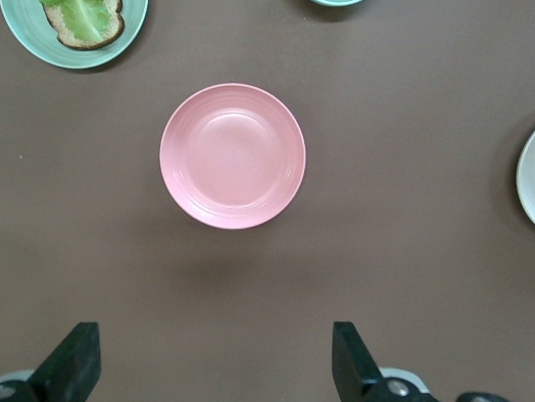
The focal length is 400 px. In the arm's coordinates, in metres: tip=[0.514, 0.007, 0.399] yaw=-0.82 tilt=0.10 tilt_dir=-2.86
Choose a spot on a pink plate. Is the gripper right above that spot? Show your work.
Pink plate: pixel (232, 155)
Spot straight below the gripper: (247, 174)
Offset right in the picture ≈ -0.021 m
Offset up in the picture ≈ 0.027 m
Picture right, in the arm's axes = (cos(yaw), sin(yaw)) = (cos(-0.82), sin(-0.82)) = (0.682, -0.731)
Picture up, in the arm's axes = (-sin(yaw), cos(yaw)) = (0.731, 0.682)
Move = offset right * picture right + offset up * picture up = -0.021 * (0.682, -0.731) + 0.027 * (0.731, 0.682) = (0.005, 0.034) m
New position = tip + move = (0.514, 0.007) + (0.005, 0.034) = (0.519, 0.041) m
Length of the move = sqrt(0.005^2 + 0.034^2) = 0.034 m
Lined up (within 0.02 m)? 0.034 >= 0.02, so no
